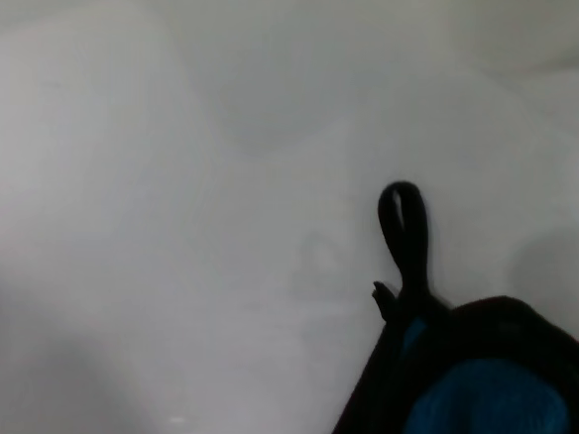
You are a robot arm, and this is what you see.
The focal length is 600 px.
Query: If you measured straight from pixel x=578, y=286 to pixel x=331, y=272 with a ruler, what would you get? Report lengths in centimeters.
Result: 8.4 cm.
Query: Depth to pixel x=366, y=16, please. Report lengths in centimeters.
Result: 21.5 cm.
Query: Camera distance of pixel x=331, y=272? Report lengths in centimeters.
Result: 21.7 cm.
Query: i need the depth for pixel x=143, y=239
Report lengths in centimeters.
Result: 22.8 cm.
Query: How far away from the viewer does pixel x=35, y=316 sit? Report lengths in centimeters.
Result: 23.1 cm.
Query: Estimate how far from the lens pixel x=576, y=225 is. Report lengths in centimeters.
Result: 20.6 cm.
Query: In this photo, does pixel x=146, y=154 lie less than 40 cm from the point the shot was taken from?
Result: Yes.
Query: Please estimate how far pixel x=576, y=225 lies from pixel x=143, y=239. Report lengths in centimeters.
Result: 15.5 cm.
